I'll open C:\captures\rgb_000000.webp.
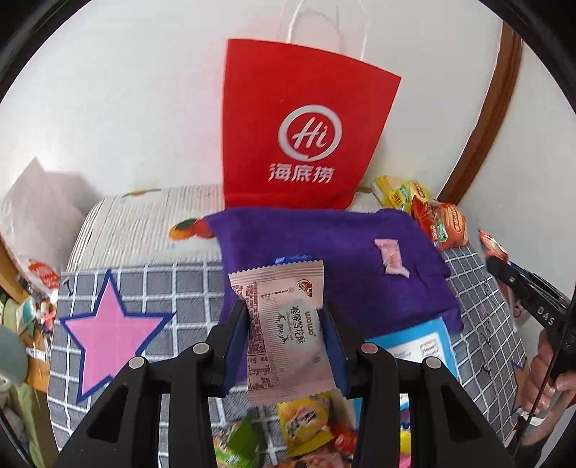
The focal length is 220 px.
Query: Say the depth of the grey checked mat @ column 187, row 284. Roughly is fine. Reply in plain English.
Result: The grey checked mat @ column 187, row 284 sits about 26 cm away.
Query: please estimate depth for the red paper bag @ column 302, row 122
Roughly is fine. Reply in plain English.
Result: Around 24 cm.
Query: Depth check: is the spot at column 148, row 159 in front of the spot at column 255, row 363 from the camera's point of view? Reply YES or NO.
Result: NO
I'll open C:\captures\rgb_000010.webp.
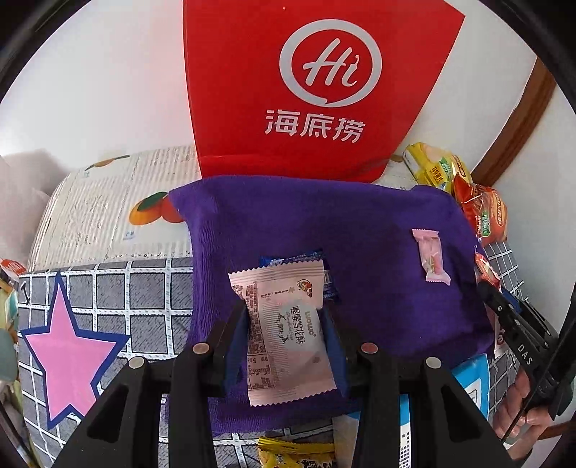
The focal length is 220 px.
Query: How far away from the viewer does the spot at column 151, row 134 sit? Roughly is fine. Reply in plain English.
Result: Somewhere near 24 cm.
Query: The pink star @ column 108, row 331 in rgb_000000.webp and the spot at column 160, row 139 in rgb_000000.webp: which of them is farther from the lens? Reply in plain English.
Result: It's the spot at column 160, row 139 in rgb_000000.webp.
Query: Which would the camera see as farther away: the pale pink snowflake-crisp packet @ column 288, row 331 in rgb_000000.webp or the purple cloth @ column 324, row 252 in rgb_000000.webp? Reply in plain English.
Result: The purple cloth, it's more distant.
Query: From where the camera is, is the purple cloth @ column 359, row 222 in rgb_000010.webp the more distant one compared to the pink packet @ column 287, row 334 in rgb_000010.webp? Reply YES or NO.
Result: YES
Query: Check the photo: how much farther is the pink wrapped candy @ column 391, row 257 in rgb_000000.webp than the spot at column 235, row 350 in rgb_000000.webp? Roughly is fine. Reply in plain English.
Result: Roughly 24 cm.
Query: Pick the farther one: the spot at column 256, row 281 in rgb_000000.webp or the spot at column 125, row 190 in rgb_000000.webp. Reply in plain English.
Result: The more distant is the spot at column 125, row 190 in rgb_000000.webp.
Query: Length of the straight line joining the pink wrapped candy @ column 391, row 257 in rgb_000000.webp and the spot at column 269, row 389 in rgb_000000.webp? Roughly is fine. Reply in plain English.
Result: I'd say 30 cm.
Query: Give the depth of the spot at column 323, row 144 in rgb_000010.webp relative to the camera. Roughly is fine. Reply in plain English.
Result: 20 cm from the camera.
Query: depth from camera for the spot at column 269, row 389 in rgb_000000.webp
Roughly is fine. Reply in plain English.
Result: The camera is 10 cm from the spot at column 269, row 389 in rgb_000000.webp.
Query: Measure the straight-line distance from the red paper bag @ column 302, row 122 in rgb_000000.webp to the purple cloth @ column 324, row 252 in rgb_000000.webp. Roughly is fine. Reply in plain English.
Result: My estimate is 19 cm.
